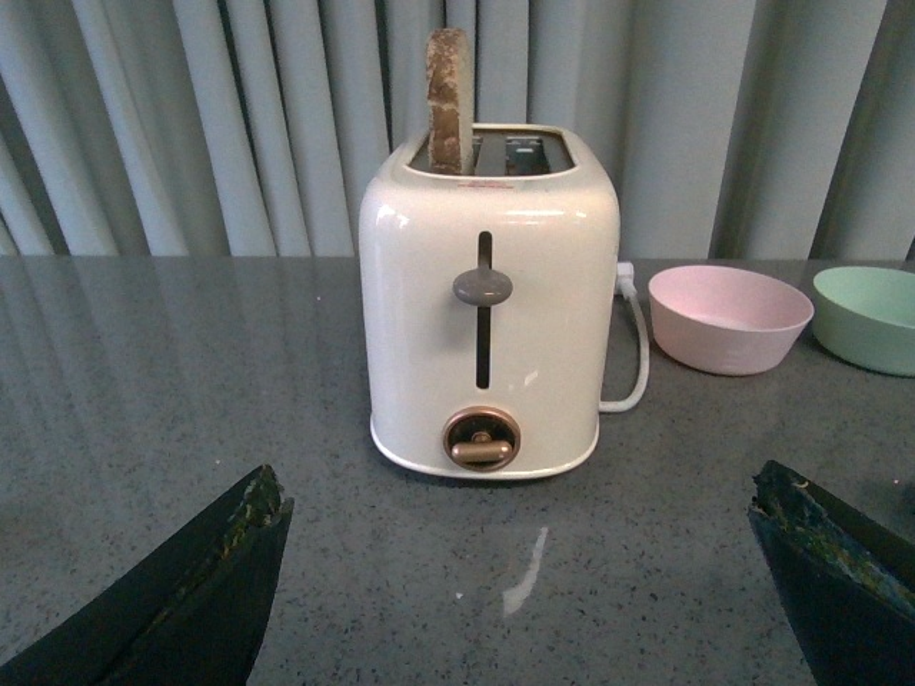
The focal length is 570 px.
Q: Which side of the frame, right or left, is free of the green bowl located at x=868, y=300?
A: left
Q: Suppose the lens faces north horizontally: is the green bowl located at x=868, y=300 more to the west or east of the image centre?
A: east
